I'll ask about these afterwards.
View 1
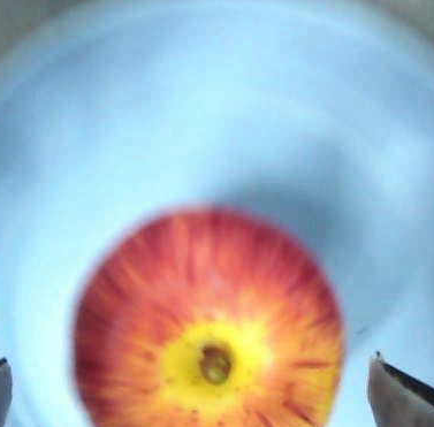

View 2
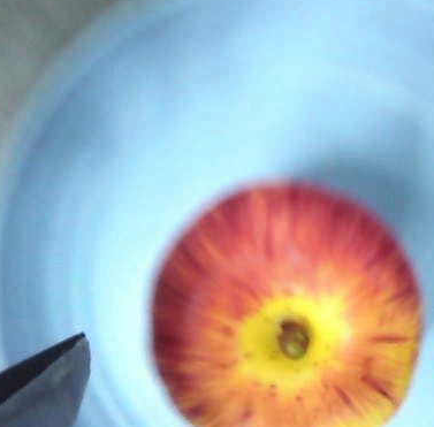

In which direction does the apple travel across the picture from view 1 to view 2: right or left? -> right
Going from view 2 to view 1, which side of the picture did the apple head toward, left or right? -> left
